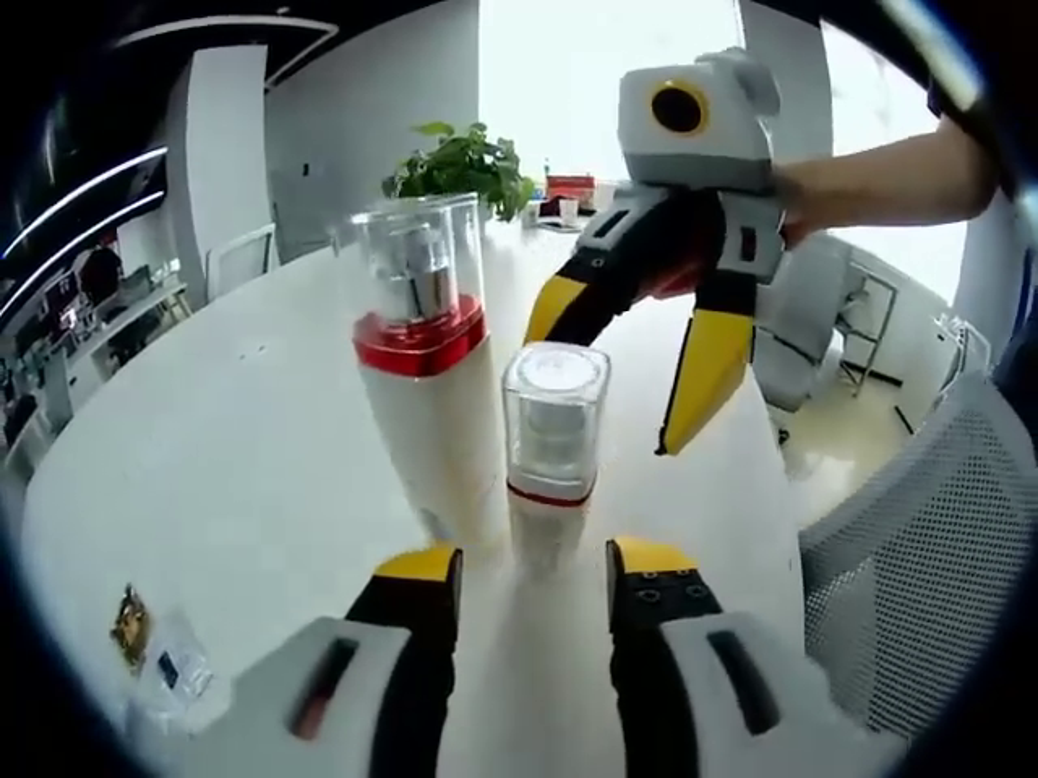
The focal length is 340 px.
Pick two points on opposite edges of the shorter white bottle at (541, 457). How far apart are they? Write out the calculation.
Real size ≈ 2.8 cm
Opposite edges: (506, 457), (597, 457)
Size in the image = 597 - 506 = 91 px
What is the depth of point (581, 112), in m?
1.673
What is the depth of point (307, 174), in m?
2.236
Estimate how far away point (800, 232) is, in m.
0.141
